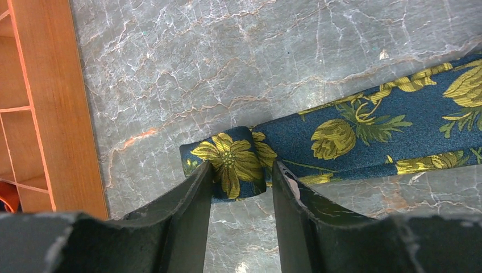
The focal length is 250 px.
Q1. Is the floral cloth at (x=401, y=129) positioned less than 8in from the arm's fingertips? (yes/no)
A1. Yes.

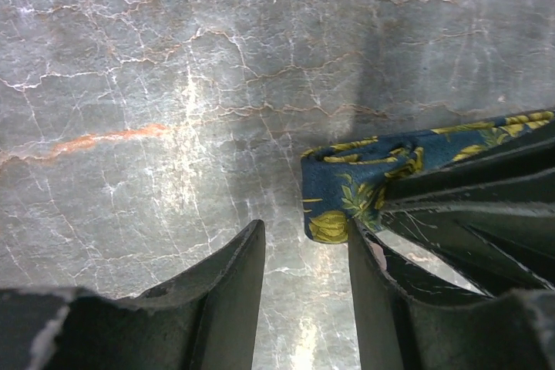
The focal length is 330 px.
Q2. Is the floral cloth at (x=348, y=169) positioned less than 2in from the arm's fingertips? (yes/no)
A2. Yes.

